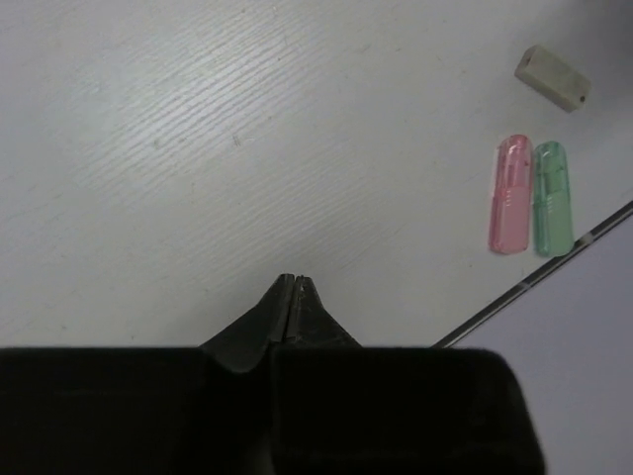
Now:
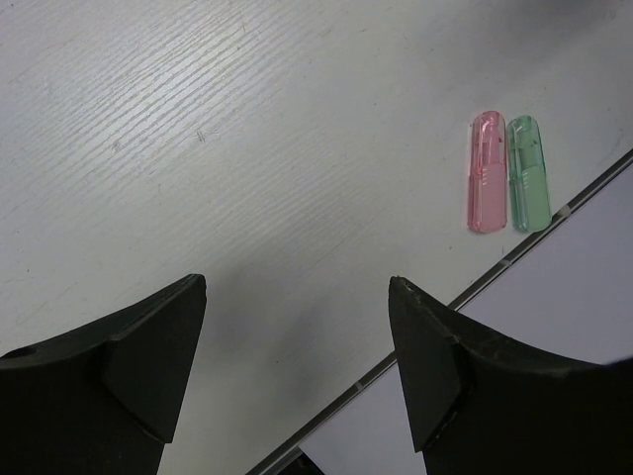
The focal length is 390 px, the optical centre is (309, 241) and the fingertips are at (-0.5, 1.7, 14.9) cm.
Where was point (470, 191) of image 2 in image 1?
[493, 211]
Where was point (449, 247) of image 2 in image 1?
[469, 266]
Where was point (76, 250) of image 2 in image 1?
[109, 240]
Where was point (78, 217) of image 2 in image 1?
[115, 208]
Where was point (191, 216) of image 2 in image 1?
[220, 216]
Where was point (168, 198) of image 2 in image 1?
[200, 197]
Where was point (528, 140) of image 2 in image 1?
[554, 165]
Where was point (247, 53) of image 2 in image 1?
[287, 65]
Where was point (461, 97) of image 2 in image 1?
[490, 119]
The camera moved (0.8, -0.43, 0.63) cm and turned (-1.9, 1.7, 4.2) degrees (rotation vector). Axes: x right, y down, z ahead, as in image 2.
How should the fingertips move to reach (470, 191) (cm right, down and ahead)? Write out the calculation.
Same point in image 1: (493, 211)
Lens distortion: small
Corrected for the turn = (493, 211) rotated by (1.9, -1.7, -4.2) degrees = (477, 186)
Parallax in x = 477 - 470 = 7 px, too small to triangulate
Depth by eye: about 28.4 cm
Right of the camera = (x - centre x) * depth / focal length = (470 - 309) * 28.4 / 390 = 11.7 cm
Down from the camera = (y - centre y) * depth / focal length = (191 - 241) * 28.4 / 390 = -3.6 cm
From the fingertips = (right, down, depth) - fingertips = (11.7, -3.6, 28.4) - (-0.5, 1.7, 14.9) = (12.2, -5.3, 13.5) cm
Between the fingers? no
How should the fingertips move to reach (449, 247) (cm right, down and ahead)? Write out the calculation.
Same point in image 1: (469, 266)
Lens distortion: small
Corrected for the turn = (469, 266) rotated by (1.9, -1.7, -4.2) degrees = (456, 242)
Parallax in x = 456 - 449 = 7 px, too small to triangulate
Depth by eye: about 28.8 cm
Right of the camera = (x - centre x) * depth / focal length = (449 - 309) * 28.8 / 390 = 10.3 cm
Down from the camera = (y - centre y) * depth / focal length = (247 - 241) * 28.8 / 390 = 0.4 cm
From the fingertips = (right, down, depth) - fingertips = (10.3, 0.4, 28.8) - (-0.5, 1.7, 14.9) = (10.8, -1.3, 13.9) cm
Between the fingers? no
